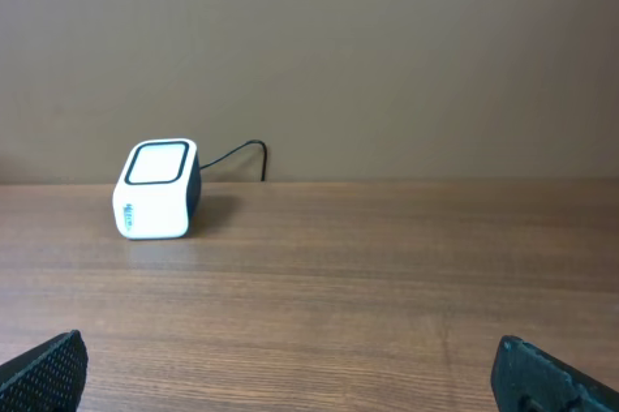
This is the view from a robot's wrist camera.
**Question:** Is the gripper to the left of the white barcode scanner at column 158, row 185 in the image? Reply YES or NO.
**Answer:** NO

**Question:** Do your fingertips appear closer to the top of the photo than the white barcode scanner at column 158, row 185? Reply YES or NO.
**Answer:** NO

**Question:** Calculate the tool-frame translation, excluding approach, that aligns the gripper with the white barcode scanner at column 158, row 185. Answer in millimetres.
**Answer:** left: 155 millimetres / down: 119 millimetres

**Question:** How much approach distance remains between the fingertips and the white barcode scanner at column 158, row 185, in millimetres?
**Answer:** roughly 382 millimetres

